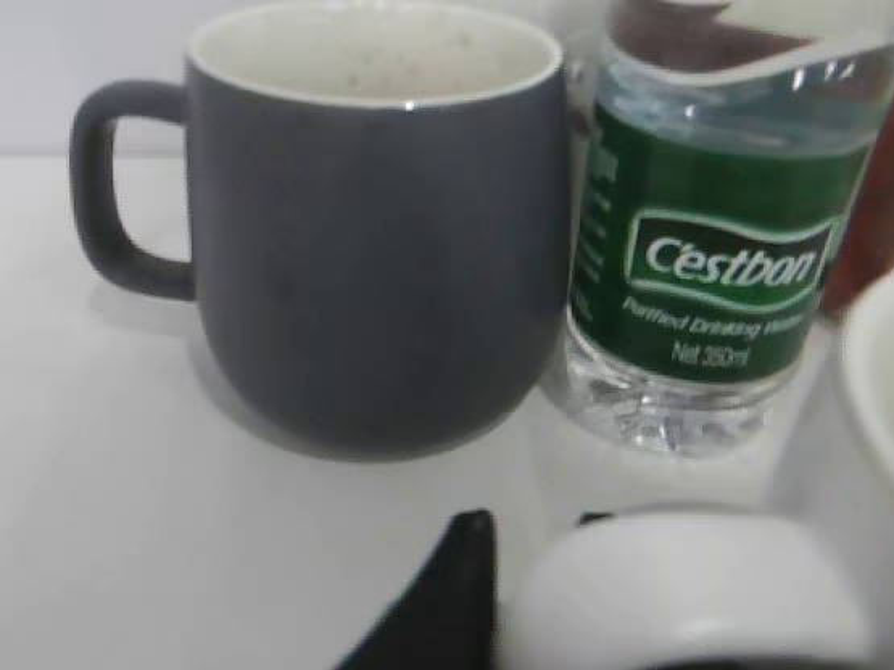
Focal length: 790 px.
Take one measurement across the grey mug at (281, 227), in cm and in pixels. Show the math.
Actual size: about 12.4 cm
Endpoints: (78, 227), (569, 227)
Size in the image = 569 - 78 = 491 px
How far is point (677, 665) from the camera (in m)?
0.077
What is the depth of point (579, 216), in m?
0.180
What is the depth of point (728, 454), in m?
0.195
